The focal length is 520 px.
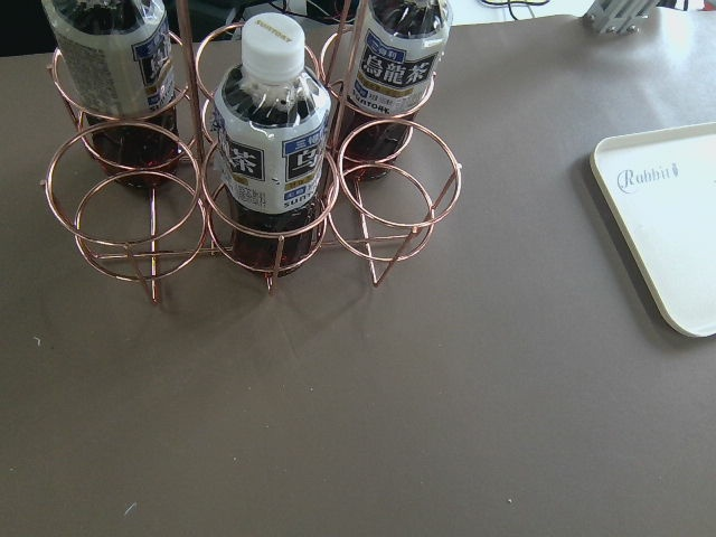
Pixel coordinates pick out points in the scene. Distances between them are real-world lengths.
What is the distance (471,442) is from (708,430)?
23.0 centimetres

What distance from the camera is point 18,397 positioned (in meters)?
0.362

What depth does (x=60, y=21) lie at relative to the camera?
0.271 m

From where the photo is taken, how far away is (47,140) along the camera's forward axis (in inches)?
17.08

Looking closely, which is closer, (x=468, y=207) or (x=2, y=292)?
(x=2, y=292)

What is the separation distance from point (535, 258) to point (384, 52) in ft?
0.846

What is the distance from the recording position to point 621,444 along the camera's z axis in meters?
0.443

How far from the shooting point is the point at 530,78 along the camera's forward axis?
57.9cm

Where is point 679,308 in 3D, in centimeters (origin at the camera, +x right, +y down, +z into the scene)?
(31.3, 3.6, 50.6)

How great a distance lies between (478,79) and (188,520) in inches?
19.53

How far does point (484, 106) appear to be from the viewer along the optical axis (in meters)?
0.551

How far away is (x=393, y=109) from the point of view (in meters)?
0.374

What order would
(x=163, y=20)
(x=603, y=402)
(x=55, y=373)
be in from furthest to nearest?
(x=603, y=402)
(x=55, y=373)
(x=163, y=20)

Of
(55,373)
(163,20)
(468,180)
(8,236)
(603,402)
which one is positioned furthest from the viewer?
(468,180)

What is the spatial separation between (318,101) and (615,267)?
1.206 feet

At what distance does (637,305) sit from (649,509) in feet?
0.592

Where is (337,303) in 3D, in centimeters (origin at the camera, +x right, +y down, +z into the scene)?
(-1.8, 2.7, 43.6)

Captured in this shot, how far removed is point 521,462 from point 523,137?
32.4cm

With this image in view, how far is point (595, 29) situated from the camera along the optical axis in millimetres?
625

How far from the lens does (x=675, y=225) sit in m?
0.544

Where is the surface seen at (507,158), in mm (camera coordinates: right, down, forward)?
(152, -116, 531)

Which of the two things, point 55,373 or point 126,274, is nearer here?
point 55,373

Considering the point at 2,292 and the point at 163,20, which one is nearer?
the point at 163,20
